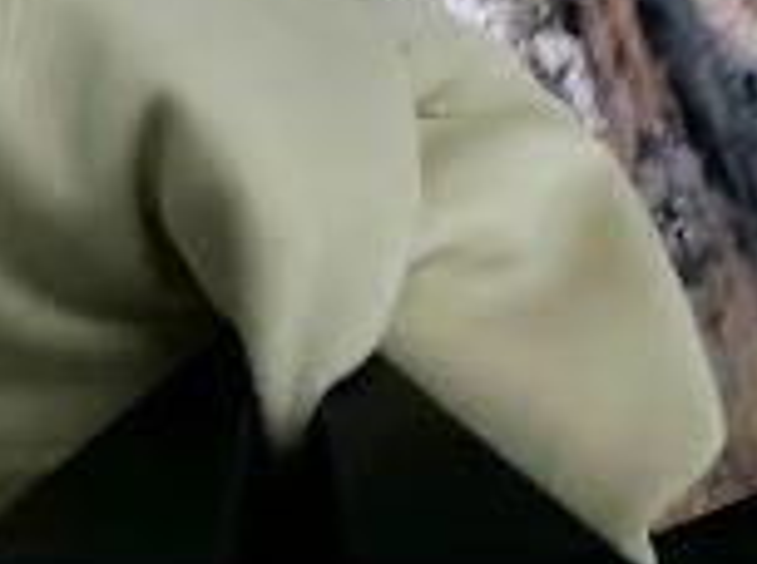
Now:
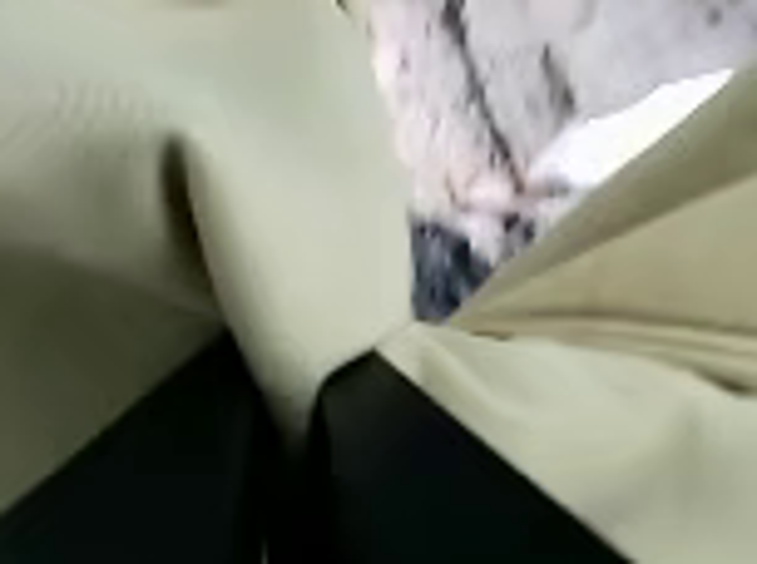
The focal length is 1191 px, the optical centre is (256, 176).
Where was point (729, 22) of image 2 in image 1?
out of view
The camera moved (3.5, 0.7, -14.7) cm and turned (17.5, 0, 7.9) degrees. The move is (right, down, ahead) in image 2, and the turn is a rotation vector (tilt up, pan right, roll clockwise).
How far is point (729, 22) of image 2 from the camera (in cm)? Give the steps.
Same point in image 1: out of view, so can't triangulate
Estimated depth ≈ 86.9 cm
